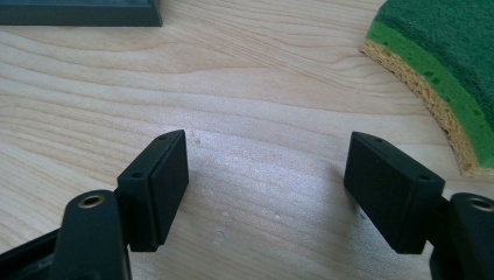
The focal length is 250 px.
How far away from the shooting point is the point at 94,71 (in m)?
0.13

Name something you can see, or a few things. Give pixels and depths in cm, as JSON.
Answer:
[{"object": "sponge", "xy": [441, 70], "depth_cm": 11.2}]

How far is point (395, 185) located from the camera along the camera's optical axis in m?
0.07

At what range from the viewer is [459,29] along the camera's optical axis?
110 mm

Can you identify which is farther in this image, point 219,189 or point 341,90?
point 341,90

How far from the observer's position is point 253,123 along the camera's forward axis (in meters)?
0.12

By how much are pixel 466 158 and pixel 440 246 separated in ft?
0.21

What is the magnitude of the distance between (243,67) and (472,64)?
0.10 m

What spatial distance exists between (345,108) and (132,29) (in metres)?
0.13

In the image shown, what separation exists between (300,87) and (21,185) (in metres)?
0.13

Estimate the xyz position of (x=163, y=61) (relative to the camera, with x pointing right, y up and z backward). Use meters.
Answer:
(-0.045, 0.042, -0.137)

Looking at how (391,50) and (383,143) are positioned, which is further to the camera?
(391,50)

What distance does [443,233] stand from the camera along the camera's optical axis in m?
0.06

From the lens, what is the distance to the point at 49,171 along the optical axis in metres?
0.11

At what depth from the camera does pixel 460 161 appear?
10.9cm

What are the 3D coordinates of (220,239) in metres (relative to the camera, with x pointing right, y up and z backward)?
(-0.010, -0.038, -0.095)

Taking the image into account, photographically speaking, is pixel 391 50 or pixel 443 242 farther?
pixel 391 50

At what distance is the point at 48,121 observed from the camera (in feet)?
0.39
